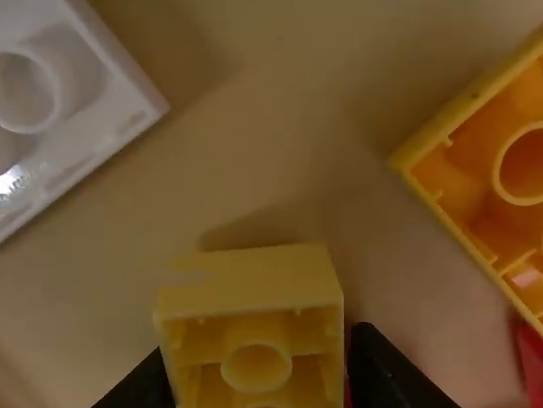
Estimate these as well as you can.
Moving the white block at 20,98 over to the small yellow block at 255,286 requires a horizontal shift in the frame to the right.
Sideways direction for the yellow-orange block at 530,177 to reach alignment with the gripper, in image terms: left.
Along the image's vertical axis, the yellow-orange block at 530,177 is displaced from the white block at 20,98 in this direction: down.
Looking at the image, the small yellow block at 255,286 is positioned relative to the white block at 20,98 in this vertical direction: down.
